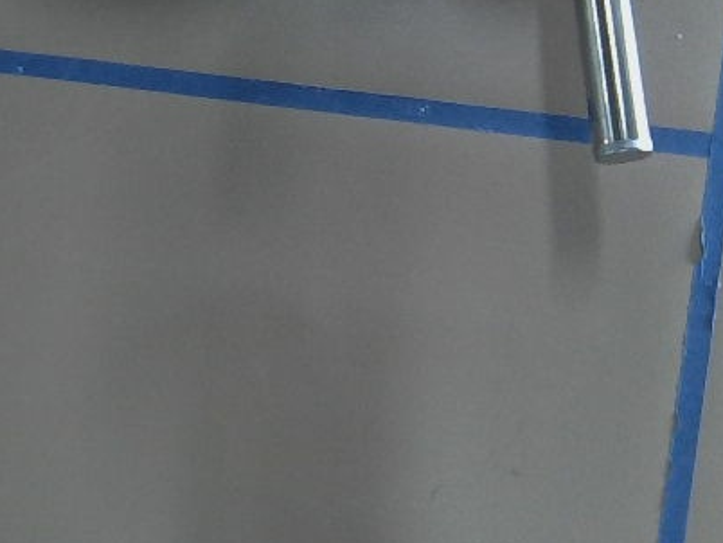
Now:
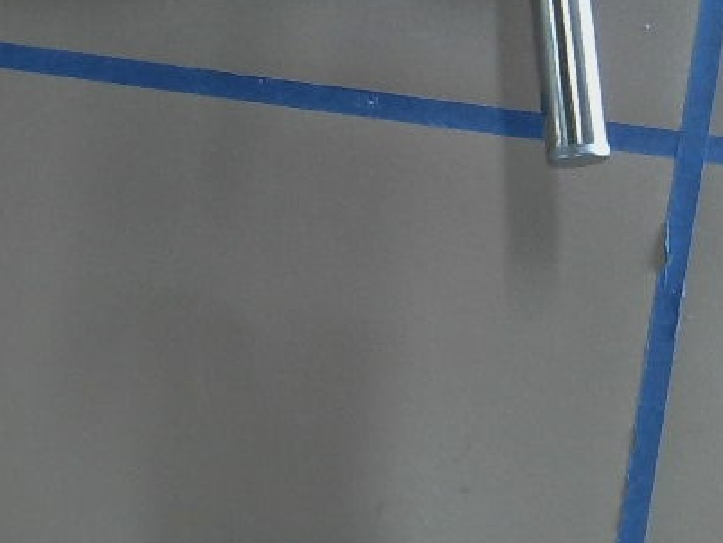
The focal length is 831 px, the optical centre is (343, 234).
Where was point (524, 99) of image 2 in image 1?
[566, 105]
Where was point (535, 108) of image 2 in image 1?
[578, 112]
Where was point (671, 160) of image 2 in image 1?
[704, 160]
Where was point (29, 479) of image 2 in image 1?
[102, 466]
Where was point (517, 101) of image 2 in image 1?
[559, 107]
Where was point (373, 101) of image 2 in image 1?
[424, 109]
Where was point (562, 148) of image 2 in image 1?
[609, 144]
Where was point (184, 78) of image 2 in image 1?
[248, 89]
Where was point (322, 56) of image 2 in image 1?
[377, 67]
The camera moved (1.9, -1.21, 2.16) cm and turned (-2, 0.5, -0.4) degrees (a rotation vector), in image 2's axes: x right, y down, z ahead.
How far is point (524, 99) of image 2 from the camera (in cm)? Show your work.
Match in image 1: (566, 105)
Lens distortion: small
Without the rotation = (566, 105) rotated by (2, -0.5, 0.4) degrees = (561, 77)
Parallax in x = 561 − 524 = 37 px
Pixels from centre = 561 − 343 = 218 px
Depth = (focal length × move right − pixels from centre × move ahead) / parallax = (831 × 1.9 − 218 × 2.16) / 37 = (1578.9 − 470.88) / 37 = 1108.02 / 37 = 29.9 cm
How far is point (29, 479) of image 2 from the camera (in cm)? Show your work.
Match in image 1: (102, 466)
Lens distortion: small
Without the rotation = (102, 466) rotated by (2, -0.5, 0.4) degrees = (95, 434)
Parallax in x = 95 − 29 = 66 px
Pixels from centre = 95 − 343 = -248 px
Depth = (focal length × move right − pixels from centre × move ahead) / parallax = (831 × 1.9 − (-248) × 2.16) / 66 = (1578.9 − (-535.68)) / 66 = 2114.58 / 66 = 32.0 cm
